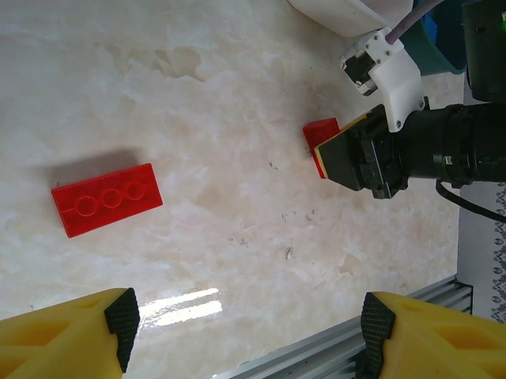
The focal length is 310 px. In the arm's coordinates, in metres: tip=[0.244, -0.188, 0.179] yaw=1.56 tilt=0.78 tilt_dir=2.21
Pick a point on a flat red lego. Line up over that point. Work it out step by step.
Flat red lego: at (107, 200)
Where the gripper would land: (107, 236)
Gap right in the image: about -0.004 m
Gap up in the image: about 0.027 m
Image right, in the arm's axes = (cos(yaw), sin(yaw)) = (cos(1.56), sin(1.56)) = (0.011, 1.000)
Image up, in the arm's axes = (-sin(yaw), cos(yaw)) = (-1.000, 0.011)
Move = gap right * image right + gap up * image up = -0.004 * (0.011, 1.000) + 0.027 * (-1.000, 0.011) = (-0.027, -0.004) m
New position = tip + move = (0.244, -0.188) + (-0.027, -0.004) = (0.217, -0.192) m
Distance to move = sqrt((-0.027)^2 + (-0.004)^2) = 0.027 m
Already lined up (within 0.02 m)? 0.027 >= 0.02, so no
